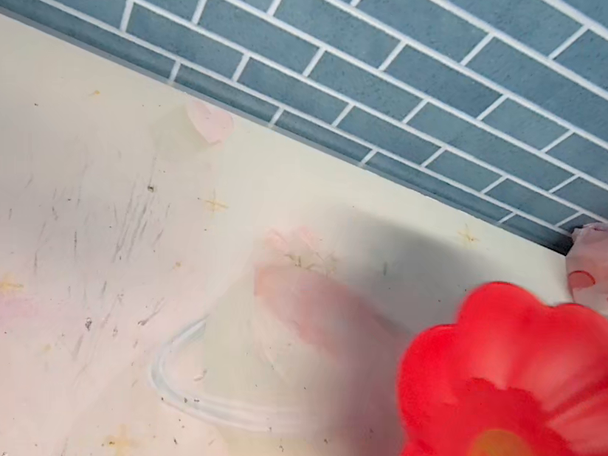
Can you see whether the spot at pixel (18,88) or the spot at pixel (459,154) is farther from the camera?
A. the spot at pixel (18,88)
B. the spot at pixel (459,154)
B
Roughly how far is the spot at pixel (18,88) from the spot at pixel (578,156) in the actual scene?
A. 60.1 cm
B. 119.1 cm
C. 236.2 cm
A
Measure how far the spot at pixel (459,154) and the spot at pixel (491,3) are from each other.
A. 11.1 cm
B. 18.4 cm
B
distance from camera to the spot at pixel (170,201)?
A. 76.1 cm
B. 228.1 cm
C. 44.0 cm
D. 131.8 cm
C
